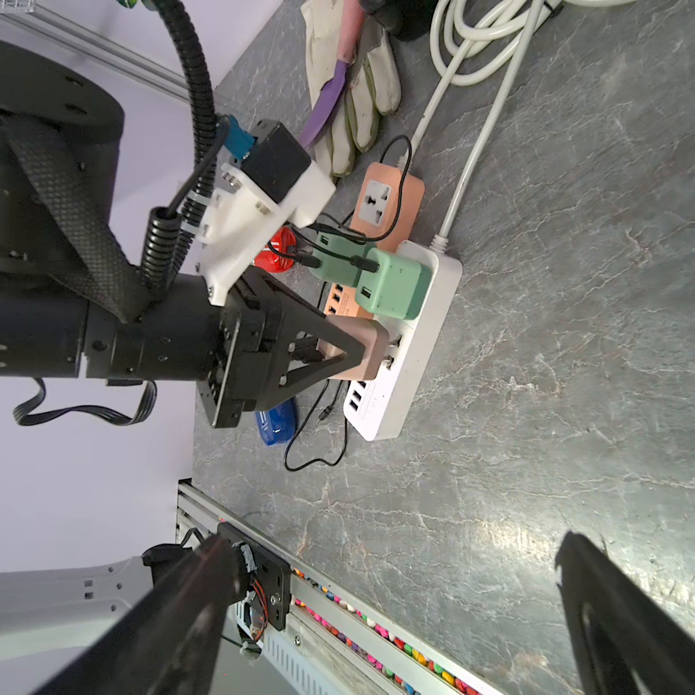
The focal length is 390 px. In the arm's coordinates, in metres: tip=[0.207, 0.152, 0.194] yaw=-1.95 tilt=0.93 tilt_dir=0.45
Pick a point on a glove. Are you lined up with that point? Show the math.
Glove: pixel (371, 97)
Spot straight below the gripper: (618, 459)
Gap right in the image ~ -0.205 m
Gap up in the image ~ 0.310 m
Image right, in the arm's axes = (cos(yaw), sin(yaw)) = (cos(-1.95), sin(-1.95)) = (-0.370, -0.929)
Image up, in the arm's axes = (-sin(yaw), cos(yaw)) = (0.929, -0.370)
Move = gap right * image right + gap up * image up = -0.205 * (-0.370, -0.929) + 0.310 * (0.929, -0.370) = (0.364, 0.076) m
New position = tip + move = (0.207, 0.152) + (0.364, 0.076) = (0.571, 0.228) m
Distance to move = sqrt(0.364**2 + 0.076**2) = 0.372 m
Lined up (within 0.02 m)? 0.372 >= 0.02, so no
